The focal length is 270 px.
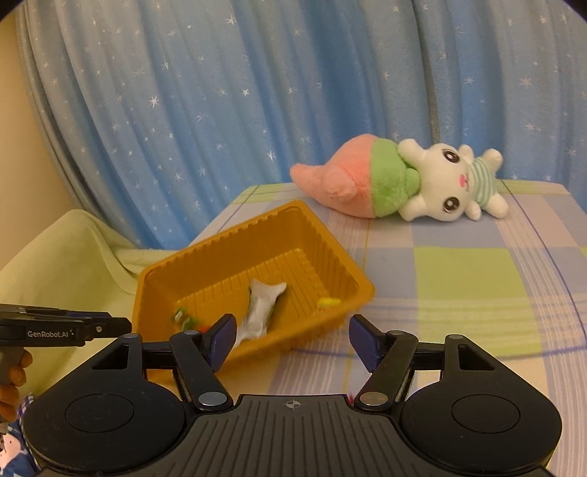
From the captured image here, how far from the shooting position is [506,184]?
42.8 centimetres

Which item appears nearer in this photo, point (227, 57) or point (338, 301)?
point (338, 301)

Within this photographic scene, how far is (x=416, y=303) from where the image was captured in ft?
0.964

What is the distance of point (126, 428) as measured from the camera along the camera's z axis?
0.041 meters

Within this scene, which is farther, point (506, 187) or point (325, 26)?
point (325, 26)

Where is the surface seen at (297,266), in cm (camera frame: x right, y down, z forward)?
(0.6, 1.8, 39.0)

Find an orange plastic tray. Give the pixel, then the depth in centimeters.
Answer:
(227, 249), 39.4 centimeters

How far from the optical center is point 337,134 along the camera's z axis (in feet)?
2.066

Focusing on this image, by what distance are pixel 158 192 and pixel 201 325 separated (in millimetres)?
799

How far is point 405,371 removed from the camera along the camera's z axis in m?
0.068

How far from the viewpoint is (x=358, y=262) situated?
1.232ft

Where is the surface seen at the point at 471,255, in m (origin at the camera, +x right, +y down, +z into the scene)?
(0.244, 0.003, 0.321)

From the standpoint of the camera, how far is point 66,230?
0.882m

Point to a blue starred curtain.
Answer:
(256,92)

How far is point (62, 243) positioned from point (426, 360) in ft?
4.224

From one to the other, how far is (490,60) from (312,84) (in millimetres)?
423

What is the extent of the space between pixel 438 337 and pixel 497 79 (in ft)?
1.834

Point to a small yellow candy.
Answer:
[329, 302]

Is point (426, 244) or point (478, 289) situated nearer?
point (478, 289)

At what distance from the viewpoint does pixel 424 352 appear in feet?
0.263
